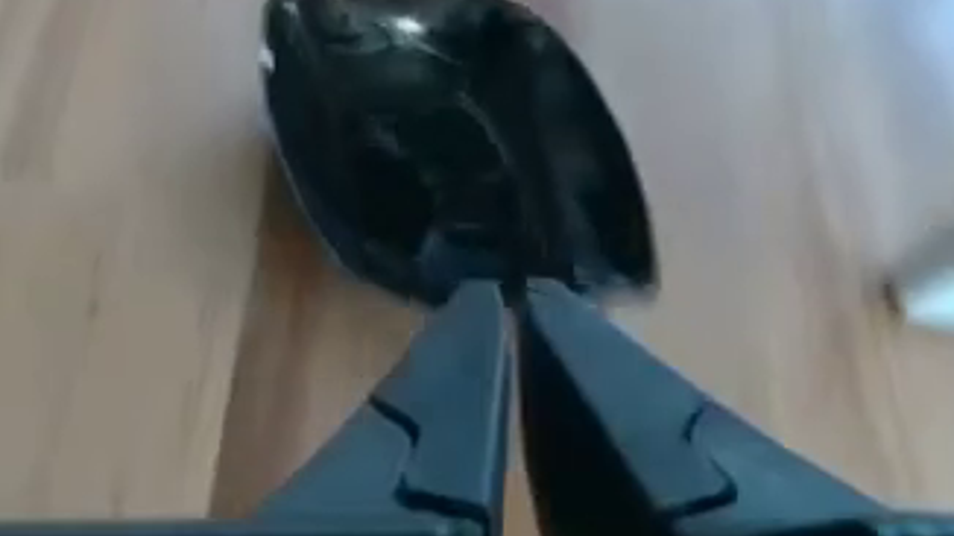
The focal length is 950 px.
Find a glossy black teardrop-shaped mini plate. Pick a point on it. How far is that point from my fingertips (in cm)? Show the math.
Where the fingertips would meet: at (521, 319), depth ≈ 10.9 cm
Glossy black teardrop-shaped mini plate: at (446, 127), depth ≈ 20.4 cm
Ahead = object depth - fingertip depth = 20.4 - 10.9 = 9.5 cm
Right of the fingertips ≈ -0.7 cm
Down from the fingertips ≈ -2.5 cm
Total distance = √(ahead² + right² + down²) = √(9.5² + (-0.7)² + (-2.5)²) = 9.8 cm
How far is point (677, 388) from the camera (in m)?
0.077
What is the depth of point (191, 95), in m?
0.230
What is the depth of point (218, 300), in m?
0.205
